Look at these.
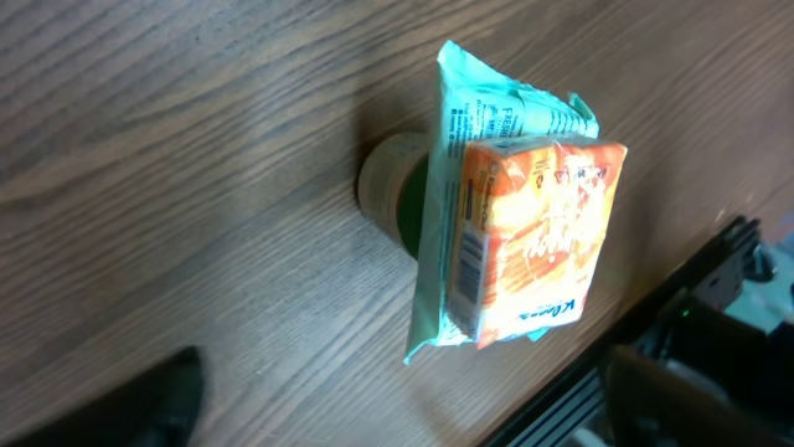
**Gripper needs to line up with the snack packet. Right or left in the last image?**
right

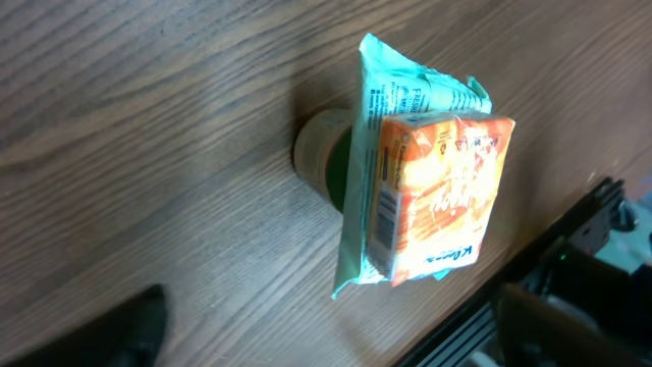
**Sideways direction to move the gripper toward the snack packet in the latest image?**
right

